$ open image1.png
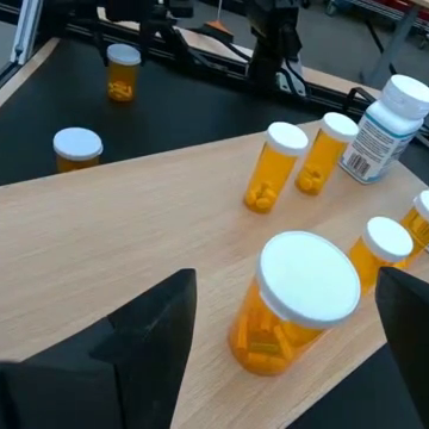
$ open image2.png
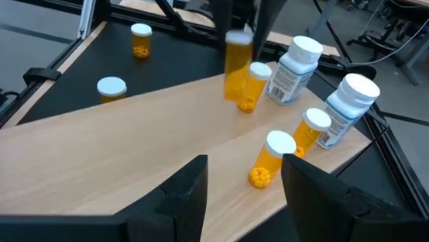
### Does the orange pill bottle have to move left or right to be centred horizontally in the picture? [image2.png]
left

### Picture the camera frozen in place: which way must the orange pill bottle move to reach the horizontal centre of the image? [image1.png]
left

